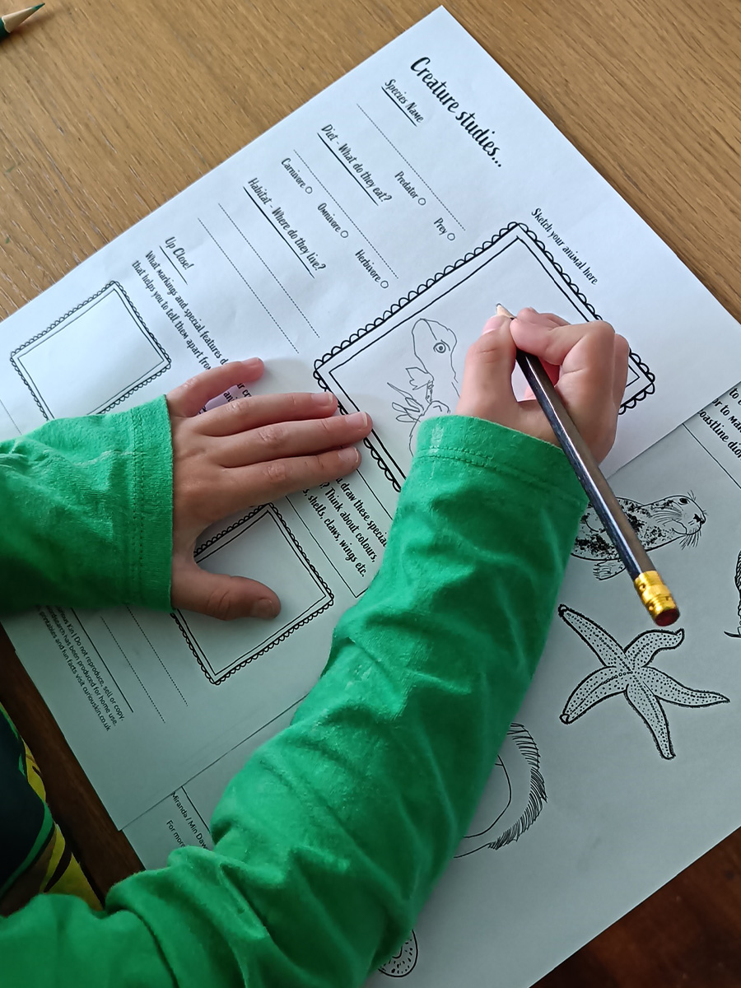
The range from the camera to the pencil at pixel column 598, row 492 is 46.2 cm.
